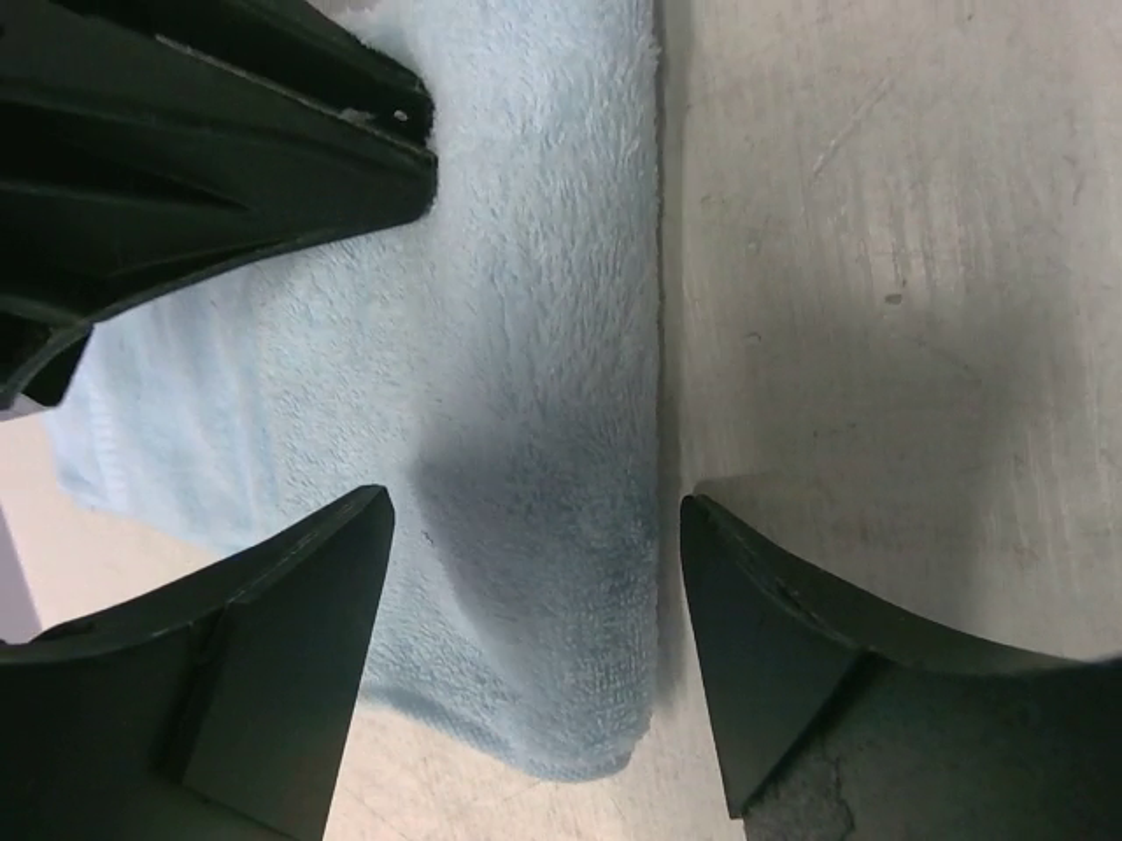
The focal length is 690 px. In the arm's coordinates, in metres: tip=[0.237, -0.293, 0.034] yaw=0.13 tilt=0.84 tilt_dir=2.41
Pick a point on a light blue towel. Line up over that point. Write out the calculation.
Light blue towel: pixel (458, 360)
Going straight down, the gripper lands at: (549, 500)
Error right in the image ≈ -0.025 m
Error up in the image ≈ 0.030 m
Image right, in the arm's axes = (cos(yaw), sin(yaw)) = (cos(0.13), sin(0.13)) = (0.992, 0.130)
Image up, in the arm's axes = (-sin(yaw), cos(yaw)) = (-0.130, 0.992)
Move = error right × image right + error up × image up = -0.025 × (0.992, 0.130) + 0.030 × (-0.130, 0.992) = (-0.029, 0.027) m
New position = tip + move = (0.237, -0.293) + (-0.029, 0.027) = (0.208, -0.266) m
Length of the move = √((-0.029)² + 0.027²) = 0.040 m
Lined up to begin with (within 0.02 m)? 0.040 ≥ 0.02, so no
